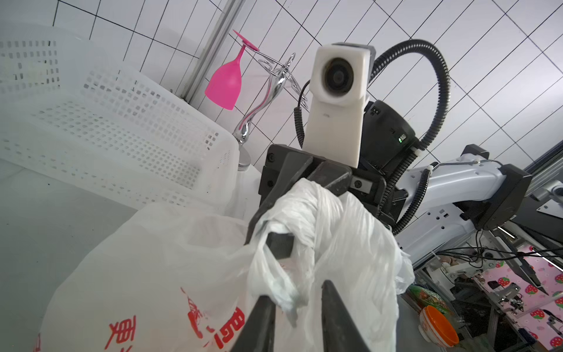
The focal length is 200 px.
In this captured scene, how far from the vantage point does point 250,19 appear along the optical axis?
1.995 feet

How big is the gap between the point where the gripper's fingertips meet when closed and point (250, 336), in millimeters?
35

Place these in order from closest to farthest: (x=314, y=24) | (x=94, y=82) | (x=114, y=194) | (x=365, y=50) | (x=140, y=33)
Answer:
(x=365, y=50) → (x=114, y=194) → (x=94, y=82) → (x=140, y=33) → (x=314, y=24)

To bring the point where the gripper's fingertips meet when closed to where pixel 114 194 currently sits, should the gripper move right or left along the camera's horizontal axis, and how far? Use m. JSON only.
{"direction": "left", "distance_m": 0.246}

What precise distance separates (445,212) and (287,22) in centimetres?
61.5

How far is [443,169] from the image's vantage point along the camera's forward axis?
32.0cm

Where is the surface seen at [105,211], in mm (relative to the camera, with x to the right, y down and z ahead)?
(-233, 40, 246)

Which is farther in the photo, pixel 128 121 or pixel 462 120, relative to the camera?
pixel 462 120

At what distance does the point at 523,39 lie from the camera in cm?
46.8

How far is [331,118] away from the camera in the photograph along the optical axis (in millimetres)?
146

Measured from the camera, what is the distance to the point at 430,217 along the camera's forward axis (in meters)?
0.388

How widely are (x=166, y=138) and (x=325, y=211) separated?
18.68 inches

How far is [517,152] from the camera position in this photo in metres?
0.573

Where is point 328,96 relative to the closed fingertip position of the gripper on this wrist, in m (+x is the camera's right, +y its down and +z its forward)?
(0.025, -0.100, 0.035)

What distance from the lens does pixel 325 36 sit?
22.80 inches

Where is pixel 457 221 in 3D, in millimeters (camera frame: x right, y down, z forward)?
(304, 76, 362)

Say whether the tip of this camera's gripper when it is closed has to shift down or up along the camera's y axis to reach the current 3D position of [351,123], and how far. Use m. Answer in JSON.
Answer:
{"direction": "up", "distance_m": 0.086}

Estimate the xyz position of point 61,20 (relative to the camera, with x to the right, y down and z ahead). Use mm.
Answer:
(-438, -279, 377)

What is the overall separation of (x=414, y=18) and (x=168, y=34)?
65.0 centimetres

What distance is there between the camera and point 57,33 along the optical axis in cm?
34.4

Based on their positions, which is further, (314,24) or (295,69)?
(295,69)

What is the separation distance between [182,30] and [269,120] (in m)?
0.335

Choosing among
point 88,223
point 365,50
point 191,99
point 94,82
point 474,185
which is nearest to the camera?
point 365,50

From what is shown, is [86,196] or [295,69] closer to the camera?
[86,196]

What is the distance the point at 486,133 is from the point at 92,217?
0.886 m

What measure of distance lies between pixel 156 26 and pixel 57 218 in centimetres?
49.1

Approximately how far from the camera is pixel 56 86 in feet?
1.157
